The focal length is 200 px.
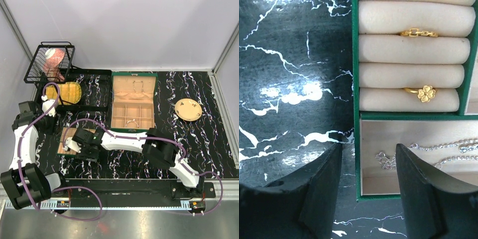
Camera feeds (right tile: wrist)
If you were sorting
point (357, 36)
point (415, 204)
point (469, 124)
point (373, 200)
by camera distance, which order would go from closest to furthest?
point (415, 204) → point (357, 36) → point (469, 124) → point (373, 200)

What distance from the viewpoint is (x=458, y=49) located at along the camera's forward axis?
0.107 m

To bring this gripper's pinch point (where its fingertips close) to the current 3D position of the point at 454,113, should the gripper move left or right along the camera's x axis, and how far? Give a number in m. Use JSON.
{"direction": "right", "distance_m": 0.054}

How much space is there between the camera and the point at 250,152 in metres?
0.156

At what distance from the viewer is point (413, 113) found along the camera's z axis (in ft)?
0.400

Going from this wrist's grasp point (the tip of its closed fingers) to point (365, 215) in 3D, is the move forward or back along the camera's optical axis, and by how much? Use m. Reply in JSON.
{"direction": "forward", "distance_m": 0.034}

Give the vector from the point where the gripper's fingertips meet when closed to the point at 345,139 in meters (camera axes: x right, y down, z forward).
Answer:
(-0.018, -0.006, 0.003)

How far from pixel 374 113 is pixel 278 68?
7.0cm

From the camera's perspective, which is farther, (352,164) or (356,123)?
(352,164)

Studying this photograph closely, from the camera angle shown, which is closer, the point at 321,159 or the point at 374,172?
the point at 321,159

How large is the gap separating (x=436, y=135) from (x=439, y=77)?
0.175 ft

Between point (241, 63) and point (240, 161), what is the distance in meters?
0.078

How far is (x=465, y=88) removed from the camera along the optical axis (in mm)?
113

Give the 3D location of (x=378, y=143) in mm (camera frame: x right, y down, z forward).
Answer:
(16, 18, 150)

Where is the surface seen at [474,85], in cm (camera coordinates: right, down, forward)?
(8.2, -2.4, 13.1)

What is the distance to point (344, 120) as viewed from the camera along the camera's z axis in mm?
146

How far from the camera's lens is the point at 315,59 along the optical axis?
12.9 centimetres

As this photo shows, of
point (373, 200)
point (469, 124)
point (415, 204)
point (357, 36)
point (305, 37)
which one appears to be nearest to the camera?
point (415, 204)

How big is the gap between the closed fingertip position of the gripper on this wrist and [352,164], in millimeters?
24

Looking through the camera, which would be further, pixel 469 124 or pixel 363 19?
pixel 469 124

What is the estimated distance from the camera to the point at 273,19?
120 mm

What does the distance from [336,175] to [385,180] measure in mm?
50

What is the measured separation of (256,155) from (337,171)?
73 millimetres

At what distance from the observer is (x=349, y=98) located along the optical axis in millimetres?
139

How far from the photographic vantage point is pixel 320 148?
0.155m

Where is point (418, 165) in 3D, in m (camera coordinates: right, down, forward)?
(0.030, 0.023, 0.095)

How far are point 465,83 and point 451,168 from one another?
82 mm
